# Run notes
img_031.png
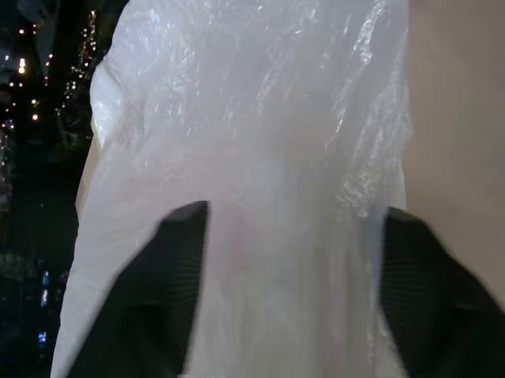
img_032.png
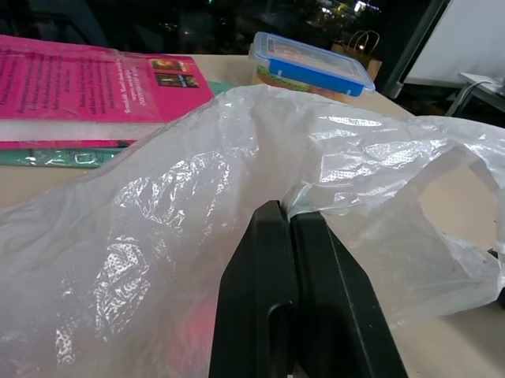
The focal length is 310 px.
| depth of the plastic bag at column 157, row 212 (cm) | 11 |
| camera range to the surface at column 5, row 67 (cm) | 30 |
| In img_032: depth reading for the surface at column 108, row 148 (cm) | 30 |
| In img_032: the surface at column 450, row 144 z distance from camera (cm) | 10 |
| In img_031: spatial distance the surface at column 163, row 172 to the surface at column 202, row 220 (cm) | 7 |
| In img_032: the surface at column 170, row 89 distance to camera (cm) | 36 |
